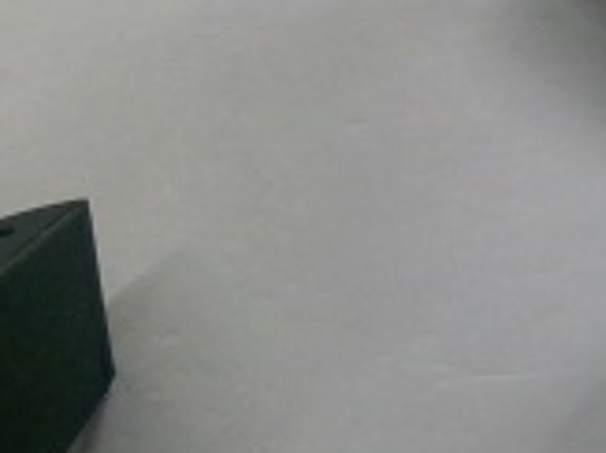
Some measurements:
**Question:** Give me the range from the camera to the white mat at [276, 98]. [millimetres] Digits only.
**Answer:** 116

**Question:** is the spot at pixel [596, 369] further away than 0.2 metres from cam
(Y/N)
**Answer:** N

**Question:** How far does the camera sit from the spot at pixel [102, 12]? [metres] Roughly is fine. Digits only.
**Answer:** 0.13

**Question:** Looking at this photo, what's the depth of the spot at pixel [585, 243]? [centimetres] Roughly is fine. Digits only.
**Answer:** 10

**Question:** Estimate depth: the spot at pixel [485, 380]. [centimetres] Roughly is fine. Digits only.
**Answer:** 9

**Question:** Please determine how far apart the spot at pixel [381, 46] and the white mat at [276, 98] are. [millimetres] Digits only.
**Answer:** 18

